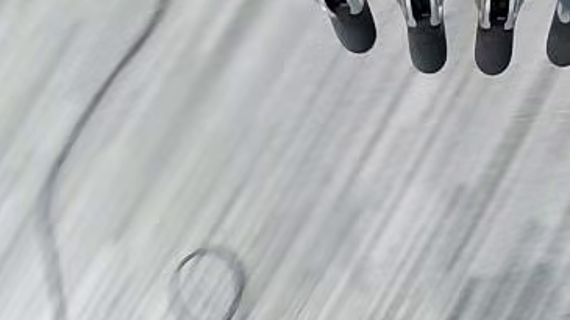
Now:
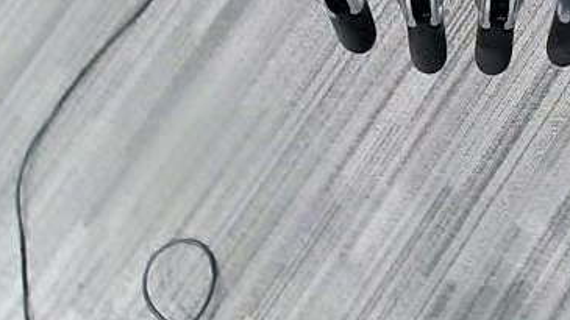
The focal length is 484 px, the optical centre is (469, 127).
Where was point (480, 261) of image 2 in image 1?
[500, 254]
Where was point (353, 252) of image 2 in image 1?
[376, 252]
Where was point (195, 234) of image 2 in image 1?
[222, 246]
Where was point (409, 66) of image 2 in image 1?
[411, 68]
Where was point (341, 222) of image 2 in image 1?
[361, 226]
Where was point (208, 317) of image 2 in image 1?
out of view
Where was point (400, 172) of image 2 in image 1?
[414, 173]
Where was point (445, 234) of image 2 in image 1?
[463, 230]
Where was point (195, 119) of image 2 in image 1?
[211, 136]
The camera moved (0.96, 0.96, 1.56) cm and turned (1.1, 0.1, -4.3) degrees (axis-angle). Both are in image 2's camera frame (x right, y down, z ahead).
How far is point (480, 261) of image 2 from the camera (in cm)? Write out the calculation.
Match in image 1: (500, 254)
Lens distortion: small
With the camera's turn undone = (500, 254) rotated by (-1.1, -0.1, 4.3) degrees = (489, 266)
Disparity in x = 489 - 480 = 9 px, too small to triangulate
Depth ≈ 54.5 cm
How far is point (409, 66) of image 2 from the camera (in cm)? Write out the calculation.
Match in image 1: (411, 68)
Lens distortion: small
With the camera's turn undone = (411, 68) rotated by (-1.1, -0.1, 4.3) degrees = (415, 73)
Disparity in y = 73 - 66 = 7 px, too small to triangulate
Depth ≈ 60.4 cm
